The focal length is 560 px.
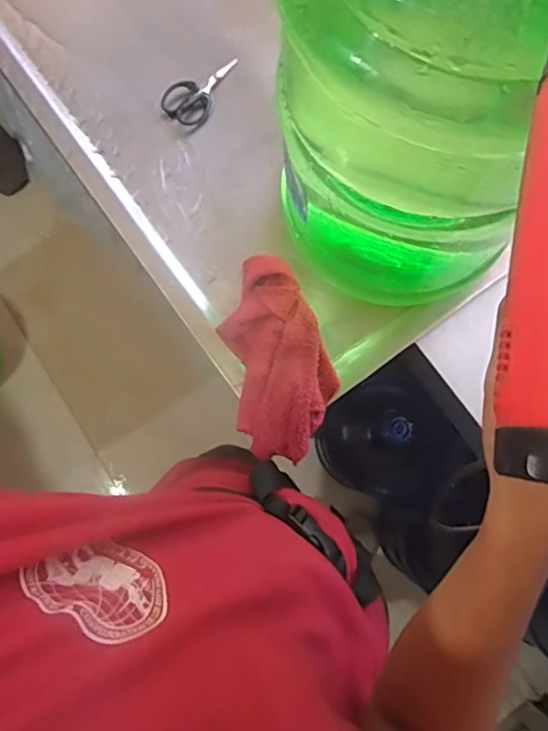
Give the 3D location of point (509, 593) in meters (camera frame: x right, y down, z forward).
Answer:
(0.121, 0.117, 0.286)

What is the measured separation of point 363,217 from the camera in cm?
45.7

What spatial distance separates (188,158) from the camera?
0.691 meters

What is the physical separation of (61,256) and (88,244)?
84 millimetres

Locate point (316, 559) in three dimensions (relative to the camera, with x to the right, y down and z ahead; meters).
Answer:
(0.037, 0.168, 0.483)

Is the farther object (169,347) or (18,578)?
(169,347)

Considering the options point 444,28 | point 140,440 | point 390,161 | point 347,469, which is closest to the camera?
point 444,28

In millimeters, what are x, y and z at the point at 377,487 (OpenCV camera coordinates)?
(202, 239, 1090)

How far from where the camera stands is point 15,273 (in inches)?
62.88

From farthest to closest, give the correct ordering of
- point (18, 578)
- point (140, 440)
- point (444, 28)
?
point (140, 440)
point (444, 28)
point (18, 578)

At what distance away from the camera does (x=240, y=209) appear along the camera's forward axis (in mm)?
678

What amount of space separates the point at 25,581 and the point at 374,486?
0.906 meters

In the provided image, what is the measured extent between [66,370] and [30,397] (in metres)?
0.218

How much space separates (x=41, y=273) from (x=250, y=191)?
44.81 inches

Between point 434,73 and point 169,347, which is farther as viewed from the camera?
point 169,347

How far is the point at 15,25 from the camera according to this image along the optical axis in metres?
0.717

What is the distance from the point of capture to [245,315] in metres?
0.623

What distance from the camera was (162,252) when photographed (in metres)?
0.658

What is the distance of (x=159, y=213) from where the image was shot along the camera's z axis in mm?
672

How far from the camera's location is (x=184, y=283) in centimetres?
64.6

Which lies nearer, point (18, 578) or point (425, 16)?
point (18, 578)

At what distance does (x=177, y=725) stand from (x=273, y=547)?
21.7 cm

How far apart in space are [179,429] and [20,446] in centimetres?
42.3
